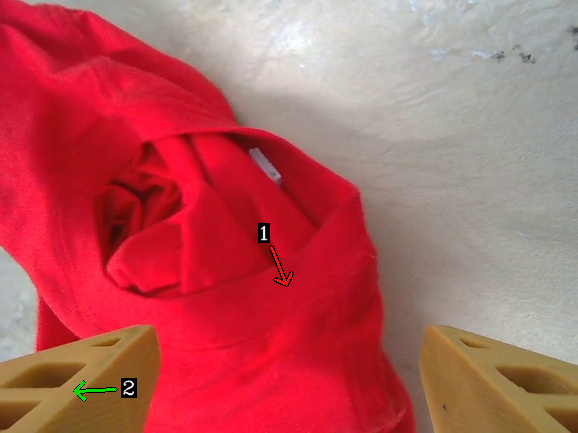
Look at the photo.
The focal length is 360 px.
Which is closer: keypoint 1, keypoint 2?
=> keypoint 2
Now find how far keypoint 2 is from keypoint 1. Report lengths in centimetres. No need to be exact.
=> about 8 centimeters
